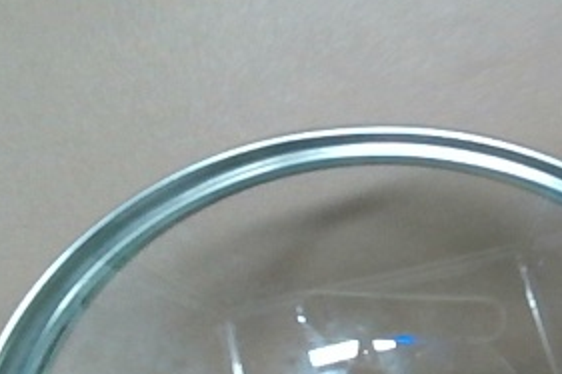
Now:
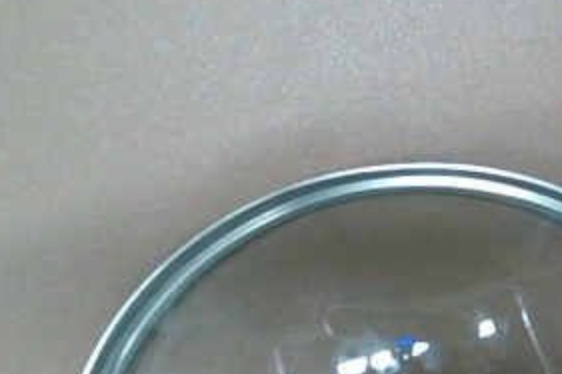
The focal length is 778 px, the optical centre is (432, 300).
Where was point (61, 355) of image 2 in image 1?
[9, 147]
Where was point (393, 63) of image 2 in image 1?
out of view
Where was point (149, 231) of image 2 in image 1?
[76, 50]
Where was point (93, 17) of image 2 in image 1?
out of view
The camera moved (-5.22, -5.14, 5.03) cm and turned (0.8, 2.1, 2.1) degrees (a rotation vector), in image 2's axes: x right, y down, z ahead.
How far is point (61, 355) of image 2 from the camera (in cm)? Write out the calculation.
Match in image 1: (9, 147)
Lens distortion: small
Corrected for the turn = (9, 147) rotated by (-0.8, -2.1, -2.1) degrees = (-33, 172)
Shift in y = 172 - 355 = -183 px
Pixels from centre = 172 - 300 = -128 px
Depth = (focal length * move down - pixels from centre * move ahead) / shift = (778 * (-5.14) - (-128) * 5.03) / (-183) = (-3998.92 - (-643.84)) / (-183) = -3355.08 / (-183) = 18.3 cm
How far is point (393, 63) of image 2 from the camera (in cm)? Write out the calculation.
Match in image 1: out of view, so can't triangulate
Depth ~ 17.0 cm
